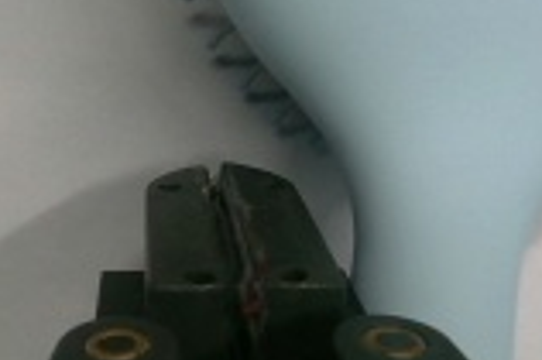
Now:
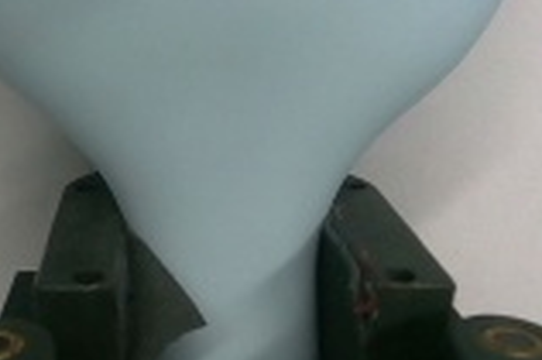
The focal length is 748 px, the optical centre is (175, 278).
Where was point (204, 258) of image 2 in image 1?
[416, 220]
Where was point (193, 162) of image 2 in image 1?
[424, 126]
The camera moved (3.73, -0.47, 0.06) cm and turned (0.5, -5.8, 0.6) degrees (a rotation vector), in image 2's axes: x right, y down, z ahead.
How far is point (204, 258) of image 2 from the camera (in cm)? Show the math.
Match in image 1: (416, 220)
Lens distortion: small
With the camera's turn undone = (416, 220) rotated by (-0.5, 5.8, -0.6) degrees = (502, 221)
Parallax in x = 502 - 204 = 298 px
Pixels from centre = 502 - 175 = 327 px
Depth = (focal length * move right - pixels from centre * move ahead) / parallax = (748 * 3.73 - 327 * 0.06) / 298 = (2790.04 - 19.62) / 298 = 2770.42 / 298 = 9.3 cm
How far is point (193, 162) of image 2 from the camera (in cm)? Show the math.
Match in image 1: (424, 126)
Lens distortion: small
With the camera's turn undone = (424, 126) rotated by (-0.5, 5.8, -0.6) degrees = (509, 124)
Parallax in x = 509 - 193 = 316 px
Pixels from centre = 509 - 175 = 334 px
Depth = (focal length * move right - pixels from centre * move ahead) / parallax = (748 * 3.73 - 334 * 0.06) / 316 = (2790.04 - 20.04) / 316 = 2770 / 316 = 8.8 cm
